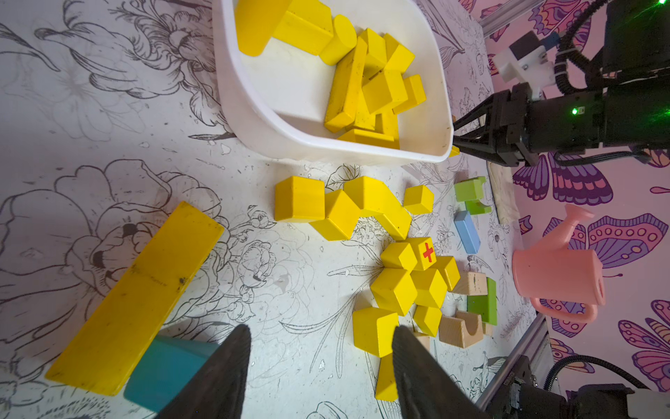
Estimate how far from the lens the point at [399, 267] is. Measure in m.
0.244
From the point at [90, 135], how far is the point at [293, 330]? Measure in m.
0.176
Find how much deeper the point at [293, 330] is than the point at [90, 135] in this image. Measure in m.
0.055
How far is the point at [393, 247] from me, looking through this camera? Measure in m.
0.260
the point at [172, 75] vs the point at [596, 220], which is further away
point at [596, 220]
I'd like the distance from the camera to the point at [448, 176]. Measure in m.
0.381
